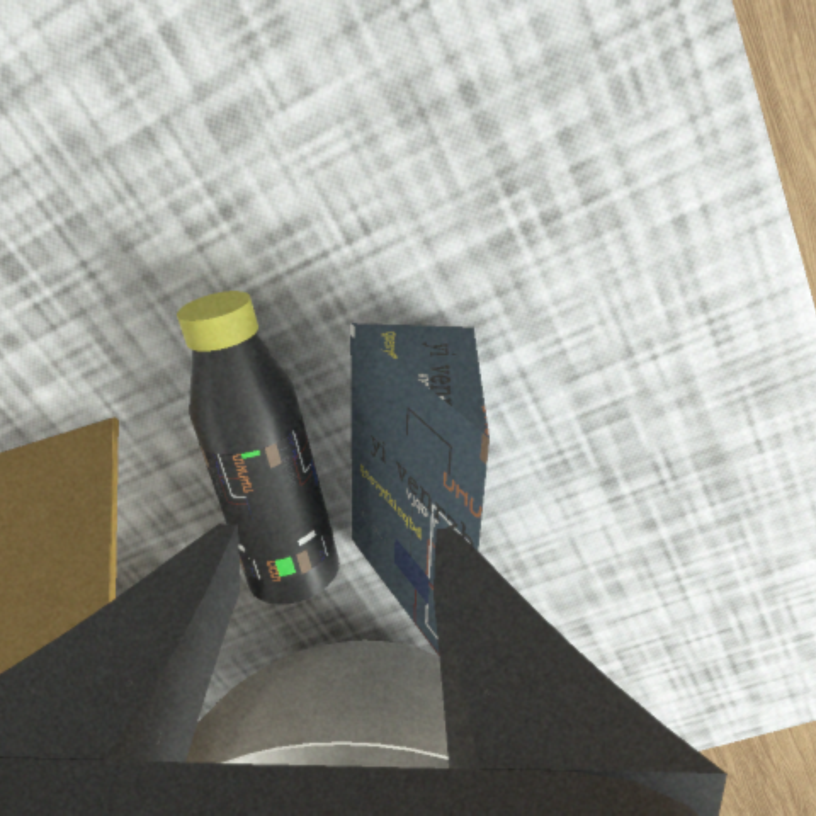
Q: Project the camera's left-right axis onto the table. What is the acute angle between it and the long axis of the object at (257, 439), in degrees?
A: About 81°
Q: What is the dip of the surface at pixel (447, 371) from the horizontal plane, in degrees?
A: About 90°
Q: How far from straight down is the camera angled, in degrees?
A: About 30°
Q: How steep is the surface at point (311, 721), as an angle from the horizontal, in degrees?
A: About 89°
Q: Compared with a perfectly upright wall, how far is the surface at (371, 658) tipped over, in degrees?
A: About 25°
